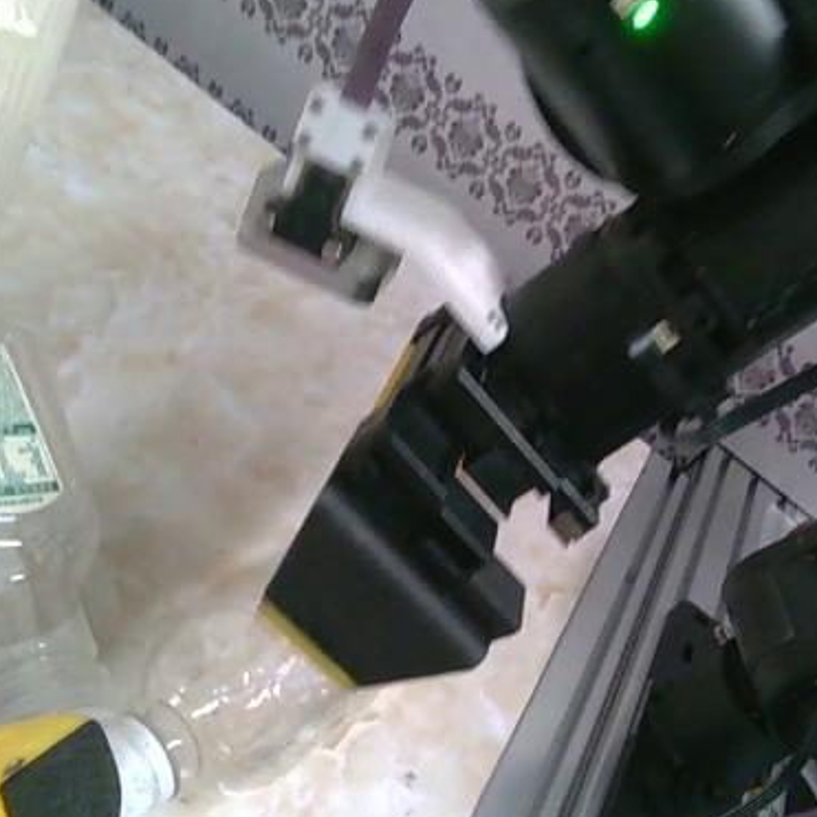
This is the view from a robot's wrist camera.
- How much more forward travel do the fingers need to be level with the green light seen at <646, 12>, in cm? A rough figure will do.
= 12
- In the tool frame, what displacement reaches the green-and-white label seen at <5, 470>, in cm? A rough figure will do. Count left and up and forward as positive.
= (18, -6, 19)
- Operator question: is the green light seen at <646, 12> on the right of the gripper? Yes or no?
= yes
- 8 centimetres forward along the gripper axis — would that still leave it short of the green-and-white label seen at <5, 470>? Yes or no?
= yes
